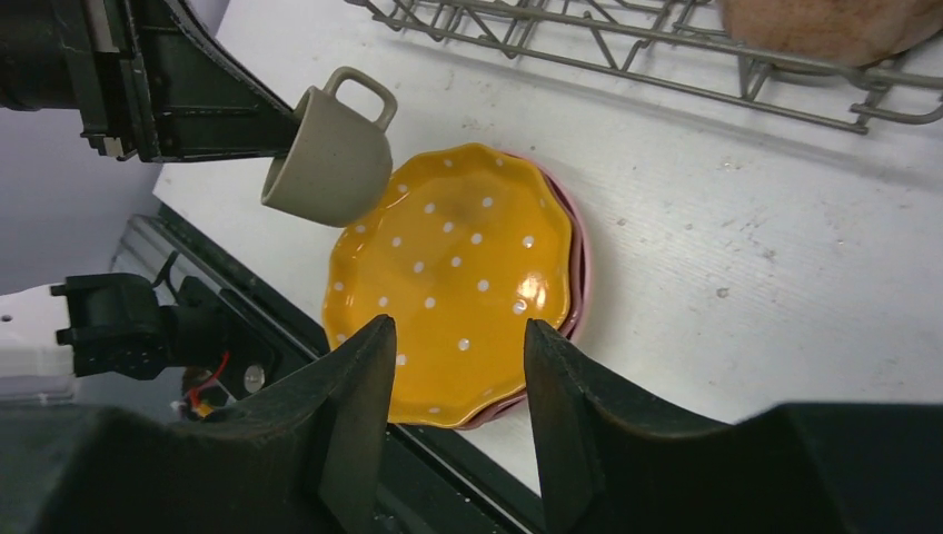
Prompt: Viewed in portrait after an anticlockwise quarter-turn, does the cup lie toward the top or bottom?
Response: Bottom.

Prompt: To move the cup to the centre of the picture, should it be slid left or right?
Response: Right.

